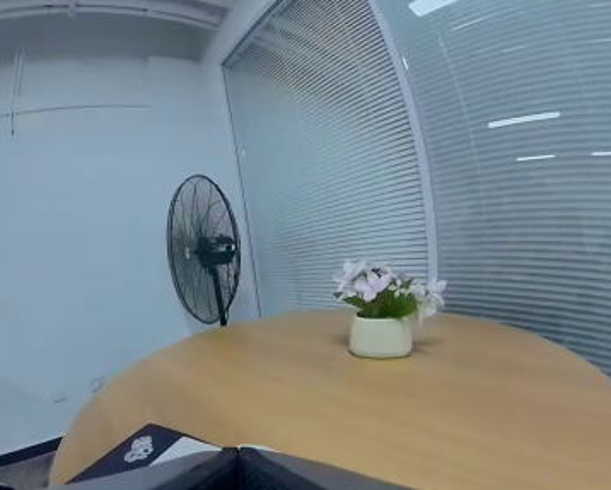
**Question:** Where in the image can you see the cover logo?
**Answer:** (140,449)

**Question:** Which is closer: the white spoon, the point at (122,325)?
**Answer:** I can't answer that: there isn't a white spoon in the photo.

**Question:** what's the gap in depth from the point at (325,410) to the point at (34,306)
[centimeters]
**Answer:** Depth difference is 61.8 cm.

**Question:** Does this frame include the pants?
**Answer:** no

